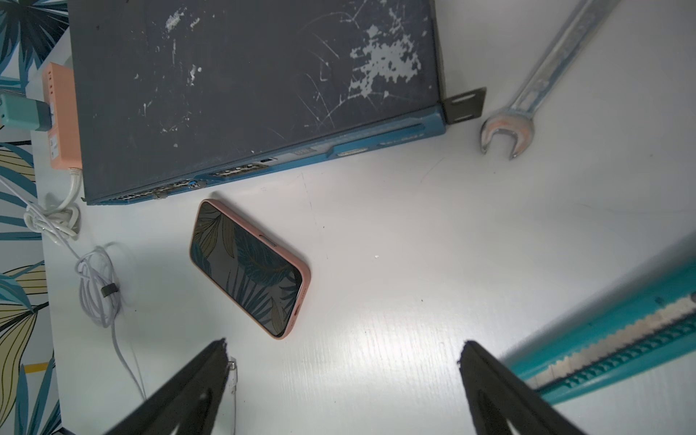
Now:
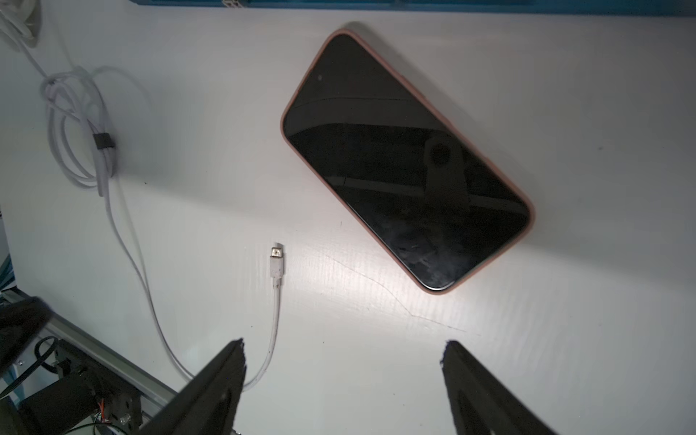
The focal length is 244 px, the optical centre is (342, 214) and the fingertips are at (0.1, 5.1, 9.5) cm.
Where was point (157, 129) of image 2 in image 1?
[139, 273]
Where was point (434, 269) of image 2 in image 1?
[276, 321]
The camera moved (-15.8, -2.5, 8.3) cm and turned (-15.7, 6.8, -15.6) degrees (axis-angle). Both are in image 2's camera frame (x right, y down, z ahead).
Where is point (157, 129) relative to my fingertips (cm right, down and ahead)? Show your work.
In image 1: (139, 273)
Lens distortion: small
With the camera's turn undone = (139, 273) rotated by (15.7, -6.8, 15.6) degrees = (84, 141)
Parallax in x = 84 - 157 = -73 px
Pixels from centre = 84 - 342 = -258 px
Depth = (focal length × move right - pixels from centre × move ahead) / parallax = (244 × (-15.8) - (-258) × 8.3) / (-73) = (-3855.2 - (-2141.4)) / (-73) = -1713.8 / (-73) = 23.5 cm
Right of the camera ≈ -17.8 cm
Down from the camera ≈ -7.7 cm
Offset = (right, down, depth) - fingertips = (-17.8, -7.7, 23.5) - (0.1, 5.1, 9.5) = (-17.9, -12.8, 14.0) cm
Between the fingers? no
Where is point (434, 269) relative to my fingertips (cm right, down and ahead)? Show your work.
In image 1: (276, 321)
Lens distortion: small
With the camera's turn undone = (276, 321) rotated by (15.7, -6.8, 15.6) degrees = (232, 227)
Parallax in x = 232 - 434 = -202 px
Pixels from centre = 232 - 342 = -110 px
Depth = (focal length × move right - pixels from centre × move ahead) / parallax = (244 × (-15.8) - (-110) × 8.3) / (-202) = (-3855.2 - (-913)) / (-202) = -2942.2 / (-202) = 14.6 cm
Right of the camera ≈ 5.5 cm
Down from the camera ≈ 3.1 cm
Offset = (right, down, depth) - fingertips = (5.5, 3.1, 14.6) - (0.1, 5.1, 9.5) = (5.4, -2.0, 5.1) cm
Between the fingers? no
